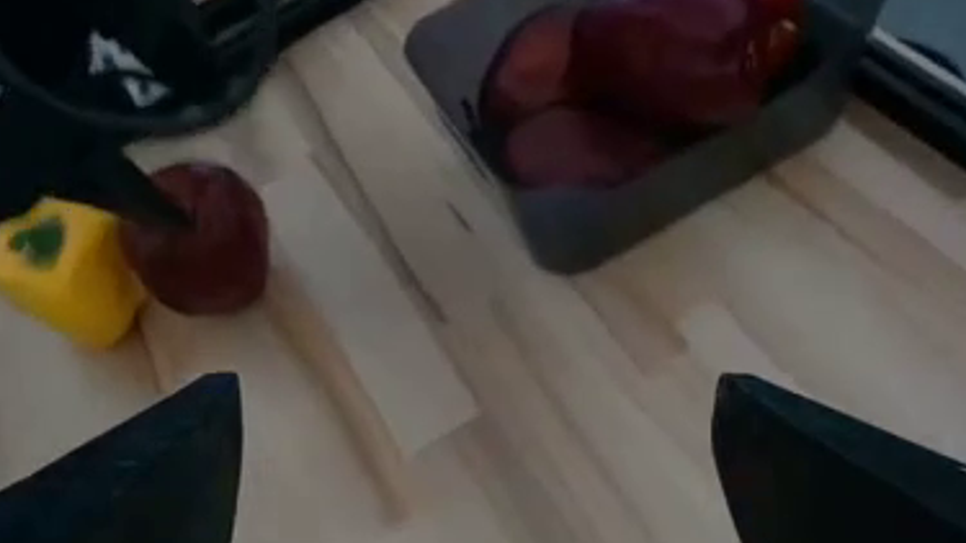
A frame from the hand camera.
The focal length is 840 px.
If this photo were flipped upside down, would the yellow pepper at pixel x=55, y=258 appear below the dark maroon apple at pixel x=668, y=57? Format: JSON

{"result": "no"}

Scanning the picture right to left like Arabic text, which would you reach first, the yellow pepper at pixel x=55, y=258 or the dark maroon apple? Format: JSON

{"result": "the dark maroon apple"}

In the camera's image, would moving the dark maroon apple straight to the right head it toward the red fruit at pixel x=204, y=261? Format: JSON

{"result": "no"}

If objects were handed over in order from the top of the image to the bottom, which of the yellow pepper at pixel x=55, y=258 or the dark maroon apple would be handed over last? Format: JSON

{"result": "the yellow pepper"}

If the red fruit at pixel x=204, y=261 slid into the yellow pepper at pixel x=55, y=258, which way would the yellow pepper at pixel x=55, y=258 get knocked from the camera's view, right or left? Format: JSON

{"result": "left"}

